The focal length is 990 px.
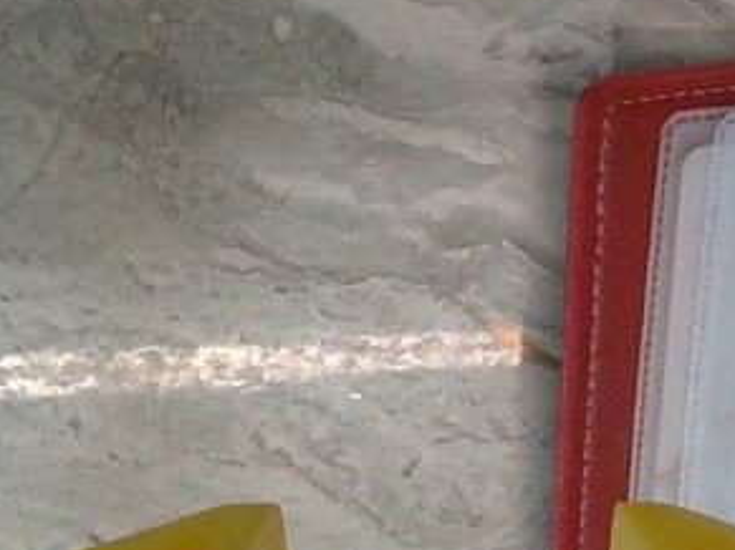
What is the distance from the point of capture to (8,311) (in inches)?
4.97

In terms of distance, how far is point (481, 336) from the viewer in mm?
143

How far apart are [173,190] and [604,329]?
0.201ft

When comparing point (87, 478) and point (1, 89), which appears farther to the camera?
point (87, 478)

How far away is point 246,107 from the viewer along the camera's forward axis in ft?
0.401

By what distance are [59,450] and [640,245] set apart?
0.082 meters

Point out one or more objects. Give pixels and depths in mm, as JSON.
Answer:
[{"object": "card holder", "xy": [604, 336], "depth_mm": 138}]

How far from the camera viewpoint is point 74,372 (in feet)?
0.432

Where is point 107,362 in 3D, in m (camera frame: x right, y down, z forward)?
(-0.033, 0.011, 0.132)

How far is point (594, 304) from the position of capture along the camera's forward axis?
135 mm

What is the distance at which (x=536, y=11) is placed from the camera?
125 millimetres

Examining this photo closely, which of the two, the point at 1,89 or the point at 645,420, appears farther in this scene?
the point at 645,420

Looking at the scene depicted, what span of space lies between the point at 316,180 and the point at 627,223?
42 millimetres

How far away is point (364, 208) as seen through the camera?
13.1 cm

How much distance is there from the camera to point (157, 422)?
0.451ft

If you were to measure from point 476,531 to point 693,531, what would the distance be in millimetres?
78

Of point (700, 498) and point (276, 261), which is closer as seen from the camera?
point (276, 261)

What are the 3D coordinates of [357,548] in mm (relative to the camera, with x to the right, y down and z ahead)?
(-1, 41, 154)
